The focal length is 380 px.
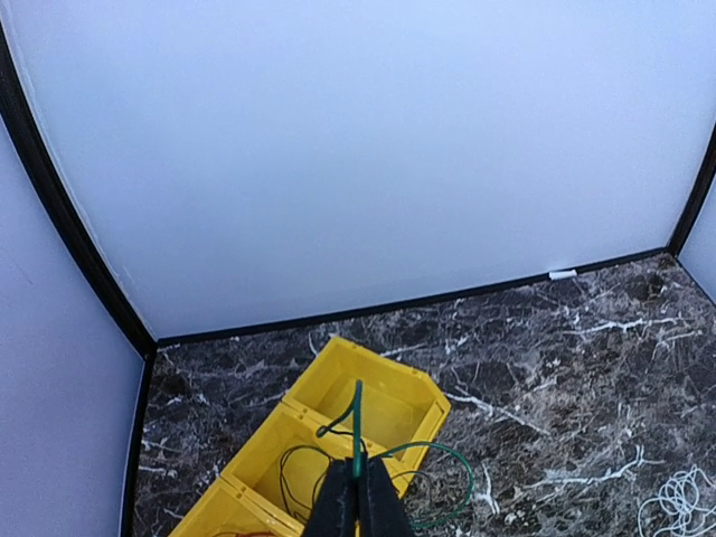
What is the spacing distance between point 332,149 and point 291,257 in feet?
0.607

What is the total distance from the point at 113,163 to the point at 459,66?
466mm

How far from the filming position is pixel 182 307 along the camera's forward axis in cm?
61.8

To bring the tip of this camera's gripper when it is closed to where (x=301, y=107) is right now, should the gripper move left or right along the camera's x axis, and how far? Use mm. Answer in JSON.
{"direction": "left", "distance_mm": 59}

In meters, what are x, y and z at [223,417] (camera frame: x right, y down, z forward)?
(-0.185, 0.218, 0.517)

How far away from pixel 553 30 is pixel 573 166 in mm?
232

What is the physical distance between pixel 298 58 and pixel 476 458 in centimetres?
53.8

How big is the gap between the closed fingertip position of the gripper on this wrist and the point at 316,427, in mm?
354

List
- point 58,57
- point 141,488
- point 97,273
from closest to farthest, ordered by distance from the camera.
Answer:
point 58,57
point 141,488
point 97,273

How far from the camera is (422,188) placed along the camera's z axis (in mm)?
535

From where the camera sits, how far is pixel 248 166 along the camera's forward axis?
1.554ft

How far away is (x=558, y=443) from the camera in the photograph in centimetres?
43.2

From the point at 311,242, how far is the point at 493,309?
32.7cm

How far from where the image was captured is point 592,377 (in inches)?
19.58

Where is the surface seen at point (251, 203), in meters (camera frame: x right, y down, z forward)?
(-0.133, -0.092, 0.510)

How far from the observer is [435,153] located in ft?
1.647

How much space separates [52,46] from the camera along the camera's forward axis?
308 millimetres

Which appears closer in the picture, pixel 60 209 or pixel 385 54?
pixel 385 54

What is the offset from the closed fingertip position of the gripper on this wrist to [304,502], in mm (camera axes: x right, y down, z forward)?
(-57, 235, 323)

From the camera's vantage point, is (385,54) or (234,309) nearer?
(385,54)

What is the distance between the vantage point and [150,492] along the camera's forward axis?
425 mm

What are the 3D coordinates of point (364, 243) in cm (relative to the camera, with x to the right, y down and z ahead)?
(2.4, -4.1, 58.5)

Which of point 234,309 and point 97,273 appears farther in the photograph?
point 234,309

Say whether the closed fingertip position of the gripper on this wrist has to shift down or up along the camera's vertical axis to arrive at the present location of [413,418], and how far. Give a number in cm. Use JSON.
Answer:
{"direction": "down", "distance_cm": 14.9}

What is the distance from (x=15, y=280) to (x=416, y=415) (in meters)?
0.554

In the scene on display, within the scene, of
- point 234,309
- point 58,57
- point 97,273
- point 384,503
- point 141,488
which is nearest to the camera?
point 384,503

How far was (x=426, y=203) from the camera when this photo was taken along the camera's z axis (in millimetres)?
555
